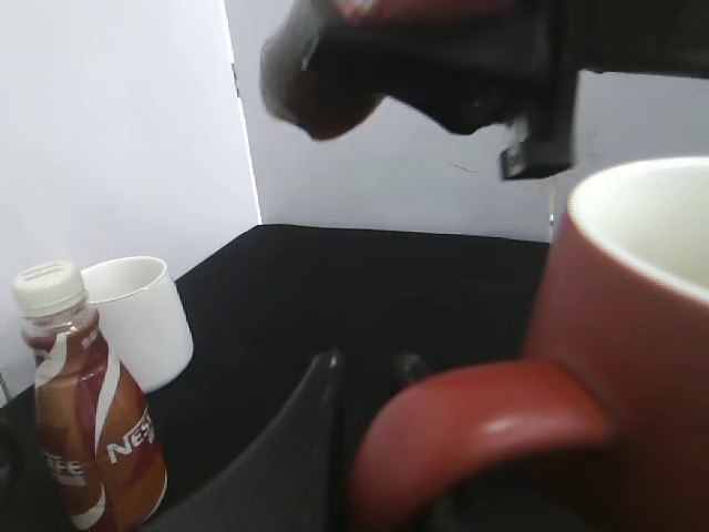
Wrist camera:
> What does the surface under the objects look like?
A flat black surface
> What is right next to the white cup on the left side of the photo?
A Nescafe bottle
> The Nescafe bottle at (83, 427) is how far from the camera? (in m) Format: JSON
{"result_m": 0.290}
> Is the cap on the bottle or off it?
The cap is on the bottle.
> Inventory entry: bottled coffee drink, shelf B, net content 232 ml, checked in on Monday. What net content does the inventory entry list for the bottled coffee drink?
The entry lists a net content of 232 ml.
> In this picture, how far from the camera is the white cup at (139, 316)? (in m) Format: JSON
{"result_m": 0.423}
